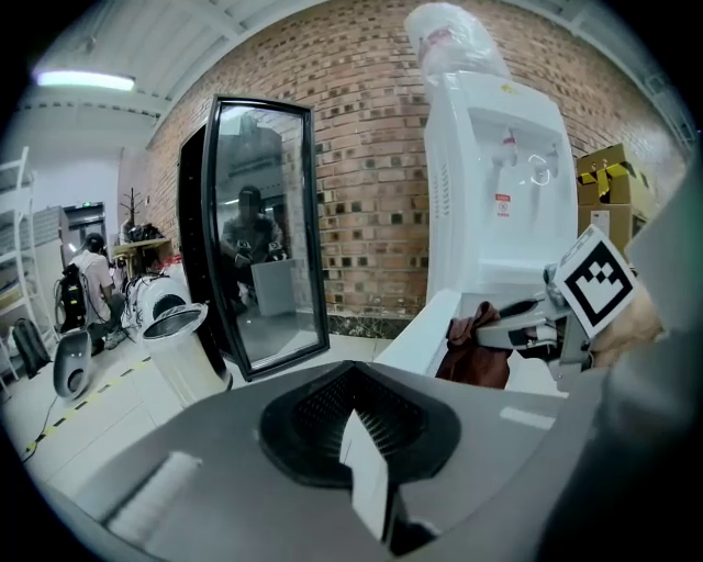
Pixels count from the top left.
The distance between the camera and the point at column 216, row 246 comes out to 40.6 centimetres.
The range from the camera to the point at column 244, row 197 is 44.1 centimetres.
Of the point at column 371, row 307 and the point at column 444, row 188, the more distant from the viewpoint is the point at column 371, row 307.
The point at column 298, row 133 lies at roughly 48.2 centimetres from the camera.
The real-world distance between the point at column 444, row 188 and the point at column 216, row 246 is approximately 62.3 centimetres.
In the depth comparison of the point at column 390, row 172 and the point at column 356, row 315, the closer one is the point at column 390, row 172.
